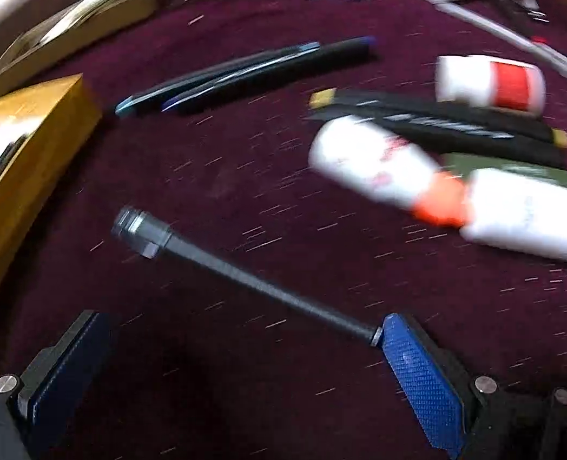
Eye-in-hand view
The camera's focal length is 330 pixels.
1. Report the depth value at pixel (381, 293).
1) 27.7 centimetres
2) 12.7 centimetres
2
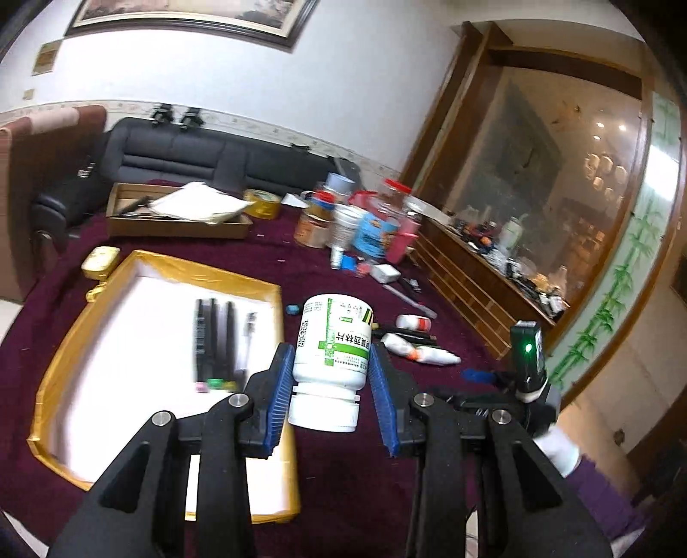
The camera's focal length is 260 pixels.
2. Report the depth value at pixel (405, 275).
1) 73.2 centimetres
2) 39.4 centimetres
1
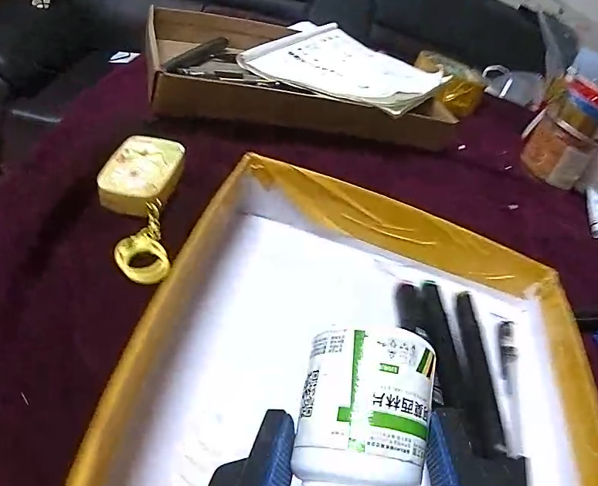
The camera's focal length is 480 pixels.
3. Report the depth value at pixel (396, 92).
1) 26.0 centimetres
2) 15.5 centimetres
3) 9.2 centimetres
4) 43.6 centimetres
4
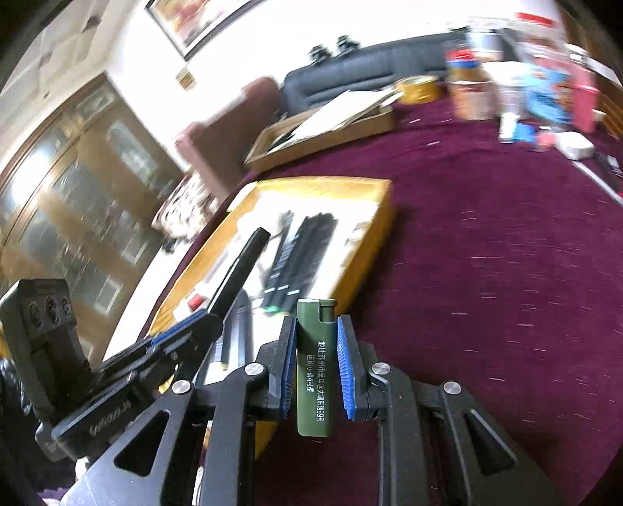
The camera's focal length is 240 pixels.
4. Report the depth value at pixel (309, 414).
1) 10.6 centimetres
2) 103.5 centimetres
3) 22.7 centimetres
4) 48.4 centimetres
1
